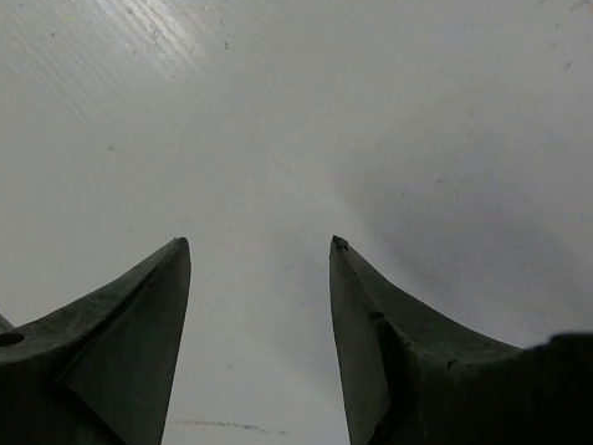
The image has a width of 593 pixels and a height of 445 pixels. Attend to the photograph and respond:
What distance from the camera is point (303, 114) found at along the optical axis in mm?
224

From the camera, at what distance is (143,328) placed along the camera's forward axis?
0.327ft

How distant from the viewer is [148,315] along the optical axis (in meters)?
0.104

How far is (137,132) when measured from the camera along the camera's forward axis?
9.33 inches

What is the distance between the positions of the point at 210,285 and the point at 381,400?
19.7 cm

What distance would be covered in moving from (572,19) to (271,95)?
128mm

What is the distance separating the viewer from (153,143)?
23.8 centimetres

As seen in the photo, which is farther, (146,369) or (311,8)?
(311,8)

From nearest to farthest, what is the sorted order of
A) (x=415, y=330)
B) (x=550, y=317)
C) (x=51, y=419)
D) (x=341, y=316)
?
(x=51, y=419), (x=415, y=330), (x=341, y=316), (x=550, y=317)

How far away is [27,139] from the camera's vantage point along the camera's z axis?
24.6 centimetres

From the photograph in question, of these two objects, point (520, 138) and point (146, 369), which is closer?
point (146, 369)

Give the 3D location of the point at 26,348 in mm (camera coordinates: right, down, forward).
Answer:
(-39, 18, 70)

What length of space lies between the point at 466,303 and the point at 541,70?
0.379 feet

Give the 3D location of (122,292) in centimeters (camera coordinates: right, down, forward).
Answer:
(-3.6, 1.4, 10.1)

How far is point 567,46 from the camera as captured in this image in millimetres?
200

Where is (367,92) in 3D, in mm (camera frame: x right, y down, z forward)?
(31, -58, 216)

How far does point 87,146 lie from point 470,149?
0.611ft

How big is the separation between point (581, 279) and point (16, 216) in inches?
11.57

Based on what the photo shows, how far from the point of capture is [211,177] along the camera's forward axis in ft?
0.792

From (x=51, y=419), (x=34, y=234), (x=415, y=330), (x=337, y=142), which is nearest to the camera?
(x=51, y=419)

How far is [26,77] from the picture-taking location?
0.233 meters

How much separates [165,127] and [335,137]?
82 mm

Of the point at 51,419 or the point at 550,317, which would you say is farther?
the point at 550,317
